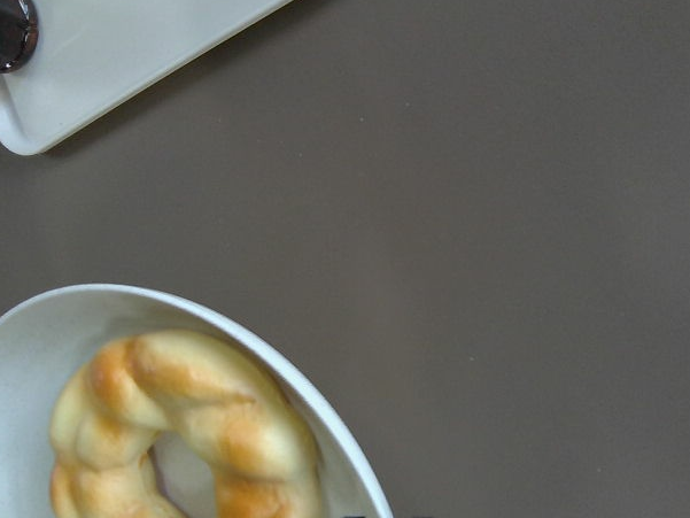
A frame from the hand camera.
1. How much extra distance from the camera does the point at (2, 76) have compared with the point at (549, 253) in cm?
~10.6 centimeters
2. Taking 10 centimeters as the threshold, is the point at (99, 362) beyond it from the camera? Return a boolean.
true
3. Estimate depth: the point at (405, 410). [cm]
~31.5 centimeters
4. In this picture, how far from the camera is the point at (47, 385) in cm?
~21.1 centimeters
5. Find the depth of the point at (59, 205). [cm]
~38.3 centimeters
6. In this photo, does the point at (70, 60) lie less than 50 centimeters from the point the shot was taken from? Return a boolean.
true
